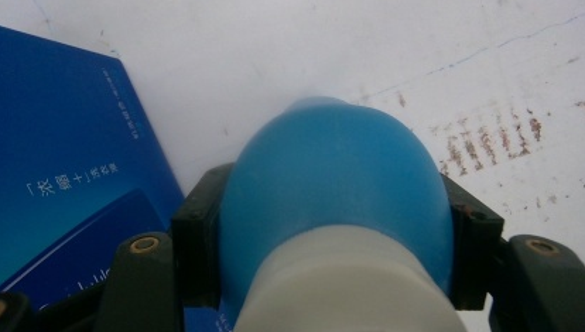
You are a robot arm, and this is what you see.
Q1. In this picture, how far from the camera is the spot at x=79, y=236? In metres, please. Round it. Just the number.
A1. 0.13

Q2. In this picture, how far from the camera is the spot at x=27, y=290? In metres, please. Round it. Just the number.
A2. 0.11

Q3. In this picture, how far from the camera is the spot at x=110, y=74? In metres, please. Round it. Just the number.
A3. 0.20

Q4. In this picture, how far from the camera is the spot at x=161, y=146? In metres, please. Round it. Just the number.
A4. 0.22

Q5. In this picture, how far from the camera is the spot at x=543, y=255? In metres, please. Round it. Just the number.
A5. 0.06

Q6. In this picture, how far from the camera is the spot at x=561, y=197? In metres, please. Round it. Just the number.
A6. 0.22

